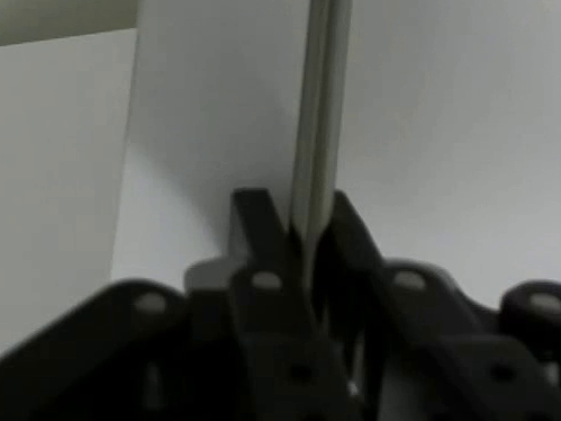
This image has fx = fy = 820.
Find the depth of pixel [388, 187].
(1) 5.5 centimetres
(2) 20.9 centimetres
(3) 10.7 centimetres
2
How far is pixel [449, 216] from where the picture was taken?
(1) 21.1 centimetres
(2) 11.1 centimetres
1
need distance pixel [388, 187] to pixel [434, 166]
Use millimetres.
12 millimetres.
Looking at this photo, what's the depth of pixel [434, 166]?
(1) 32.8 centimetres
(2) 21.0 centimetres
2
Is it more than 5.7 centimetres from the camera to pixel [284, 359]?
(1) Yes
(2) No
1
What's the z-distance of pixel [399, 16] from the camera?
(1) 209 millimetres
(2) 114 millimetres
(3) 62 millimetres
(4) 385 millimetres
1
